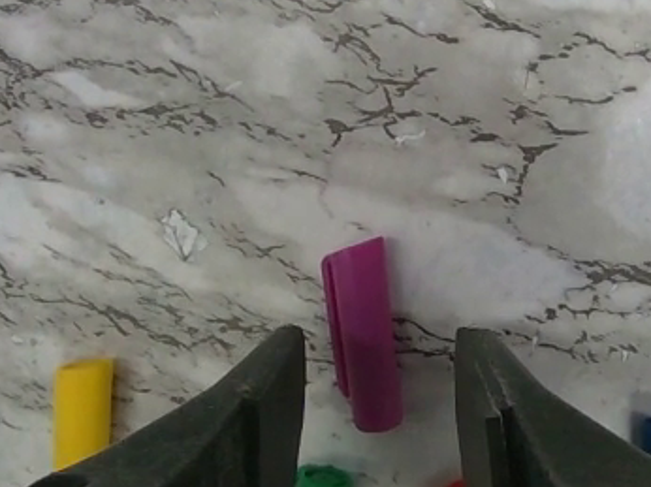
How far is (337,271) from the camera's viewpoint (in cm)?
15.5

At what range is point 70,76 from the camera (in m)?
0.171

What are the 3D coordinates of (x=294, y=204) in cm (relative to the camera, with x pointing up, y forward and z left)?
(0.9, 16.5, 0.6)

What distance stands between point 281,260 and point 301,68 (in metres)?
0.042

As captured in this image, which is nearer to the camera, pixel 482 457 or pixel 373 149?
pixel 482 457

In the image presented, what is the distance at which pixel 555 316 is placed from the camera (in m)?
0.157

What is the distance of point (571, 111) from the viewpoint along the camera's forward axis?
0.150 meters

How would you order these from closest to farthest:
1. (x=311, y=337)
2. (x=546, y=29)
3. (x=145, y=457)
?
(x=145, y=457) < (x=546, y=29) < (x=311, y=337)

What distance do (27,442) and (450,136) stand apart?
12.6 centimetres

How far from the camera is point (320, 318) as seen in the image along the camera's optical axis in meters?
0.168

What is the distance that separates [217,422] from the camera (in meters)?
0.096

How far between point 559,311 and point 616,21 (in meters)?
0.062

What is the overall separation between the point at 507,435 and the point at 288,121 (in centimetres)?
9.3

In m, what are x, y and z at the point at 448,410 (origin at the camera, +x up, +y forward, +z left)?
(-0.038, 0.165, -0.028)

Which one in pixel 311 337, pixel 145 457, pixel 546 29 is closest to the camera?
pixel 145 457

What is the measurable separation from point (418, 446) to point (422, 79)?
0.268 ft

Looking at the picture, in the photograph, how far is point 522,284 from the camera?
6.19 inches

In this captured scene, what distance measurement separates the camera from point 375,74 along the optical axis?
15.7 cm

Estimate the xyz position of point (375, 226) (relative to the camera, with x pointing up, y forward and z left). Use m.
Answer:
(0.004, 0.162, -0.011)

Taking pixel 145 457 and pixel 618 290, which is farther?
pixel 618 290

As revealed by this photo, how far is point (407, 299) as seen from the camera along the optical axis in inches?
6.41

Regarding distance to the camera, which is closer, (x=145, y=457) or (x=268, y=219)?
(x=145, y=457)

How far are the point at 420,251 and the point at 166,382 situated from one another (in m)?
0.067
